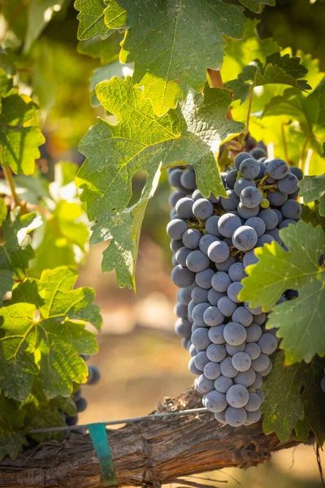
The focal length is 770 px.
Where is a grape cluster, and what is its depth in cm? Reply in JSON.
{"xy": [223, 272], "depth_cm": 47.9}
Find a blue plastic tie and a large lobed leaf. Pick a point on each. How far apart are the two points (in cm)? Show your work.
Blue plastic tie: at (102, 453), depth ≈ 54.3 cm
Large lobed leaf: at (148, 155), depth ≈ 48.6 cm
Gap in the image plane ≈ 20.5 cm
Depth gap = 54.3 - 48.6 = 5.7 cm
Total distance = sqrt(gap in the image plane^2 + depth gap^2) = sqrt(20.5^2 + 5.7^2) = 21.3 cm
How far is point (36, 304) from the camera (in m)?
0.537
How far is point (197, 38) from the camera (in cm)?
46.6
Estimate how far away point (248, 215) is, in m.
0.478
